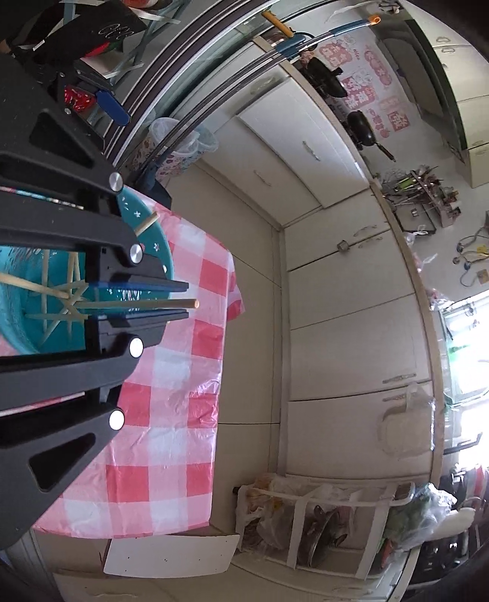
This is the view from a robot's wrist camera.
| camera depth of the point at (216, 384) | 33.6 cm. |
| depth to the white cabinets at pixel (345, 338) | 93.7 cm. |
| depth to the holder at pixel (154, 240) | 16.0 cm. |
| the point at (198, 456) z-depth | 27.1 cm. |
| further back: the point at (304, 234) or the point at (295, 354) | The point at (304, 234). |
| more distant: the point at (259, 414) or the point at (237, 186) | The point at (237, 186). |
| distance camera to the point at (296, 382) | 103.6 cm. |
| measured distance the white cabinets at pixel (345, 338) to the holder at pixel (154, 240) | 97.0 cm. |
